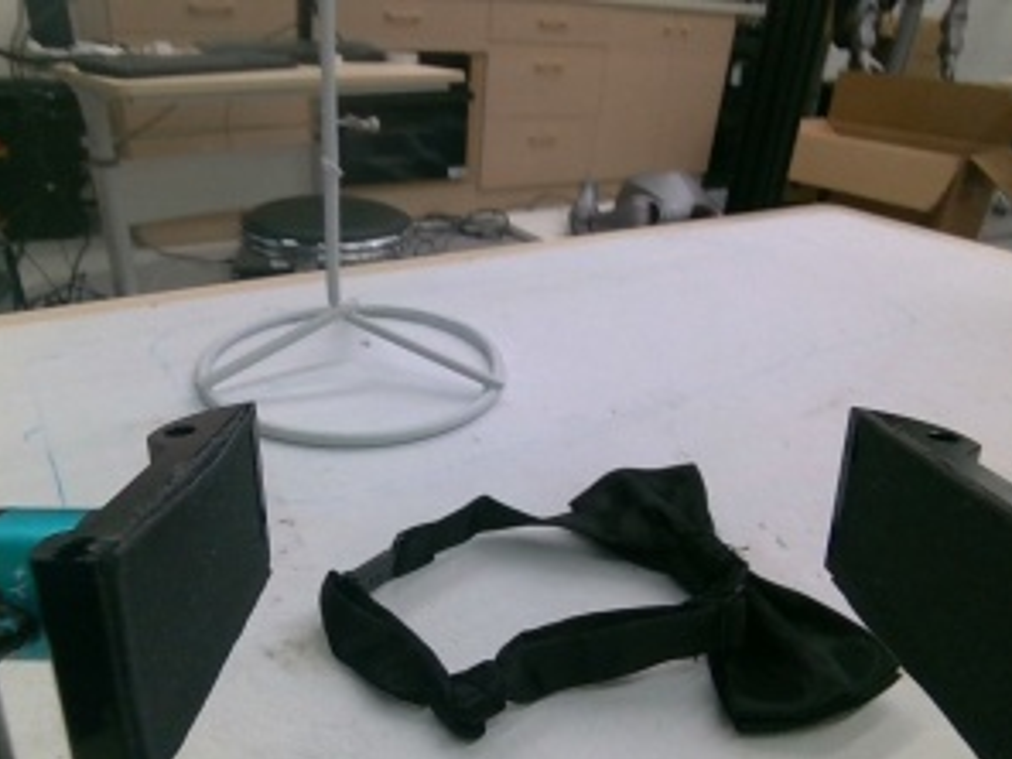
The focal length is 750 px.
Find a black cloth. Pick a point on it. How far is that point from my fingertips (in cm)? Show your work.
Where the fingertips would meet: at (538, 459), depth ≈ 11.4 cm
Black cloth: at (798, 664), depth ≈ 18.7 cm
Forward = object depth - fingertip depth = 18.7 - 11.4 = 7.3 cm
Right of the fingertips ≈ 7.2 cm
Down from the fingertips ≈ 5.7 cm
Straight-line distance = √(forward² + right² + down²) = √(7.3² + 7.2² + 5.7²) = 11.7 cm
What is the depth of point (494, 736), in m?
0.18
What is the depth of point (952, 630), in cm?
7.8
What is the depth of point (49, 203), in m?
2.46
